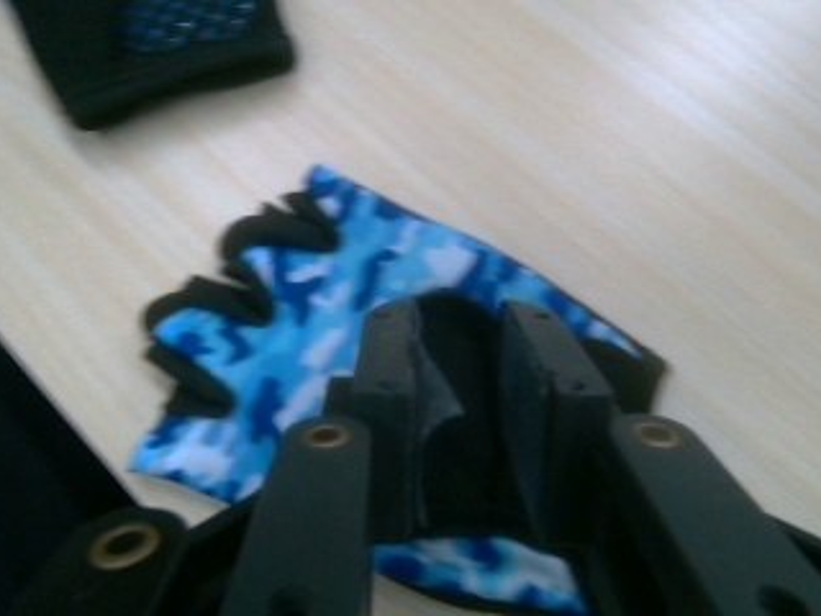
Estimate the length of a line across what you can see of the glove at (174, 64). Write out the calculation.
Actual span ≈ 7.1 cm
Opposite edges: (39, 64), (291, 64)
Span in pixels = 291 - 39 = 252 px
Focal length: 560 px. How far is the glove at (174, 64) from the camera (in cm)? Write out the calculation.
Depth = focal length · actual span / span in pixels = 560 · 7.1 / 252 = 15.8 cm
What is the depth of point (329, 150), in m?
0.168
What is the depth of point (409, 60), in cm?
18.5
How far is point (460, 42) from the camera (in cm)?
18.9
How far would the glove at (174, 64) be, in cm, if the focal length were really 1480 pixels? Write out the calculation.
Depth = focal length · actual span / span in pixels = 1480 · 7.1 / 252 = 41.7 cm
